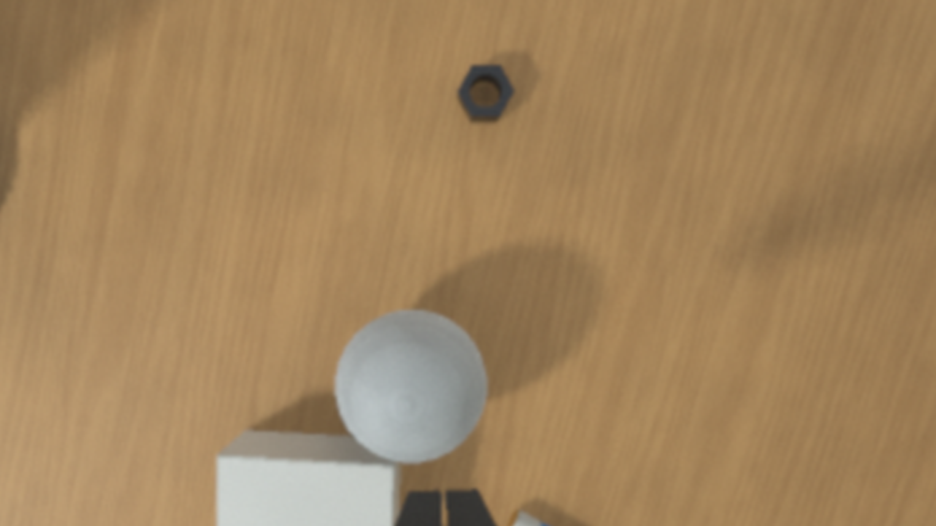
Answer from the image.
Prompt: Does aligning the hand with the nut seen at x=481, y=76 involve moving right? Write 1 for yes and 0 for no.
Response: 1

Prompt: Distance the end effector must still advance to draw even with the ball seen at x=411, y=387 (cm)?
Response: 4.2

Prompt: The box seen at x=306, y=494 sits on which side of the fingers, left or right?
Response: left

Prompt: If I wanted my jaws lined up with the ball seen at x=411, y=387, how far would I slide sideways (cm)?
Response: 1.0 to the left

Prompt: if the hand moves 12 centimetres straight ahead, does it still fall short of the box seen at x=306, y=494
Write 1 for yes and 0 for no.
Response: 0

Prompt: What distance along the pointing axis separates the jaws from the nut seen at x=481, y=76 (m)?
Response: 0.087

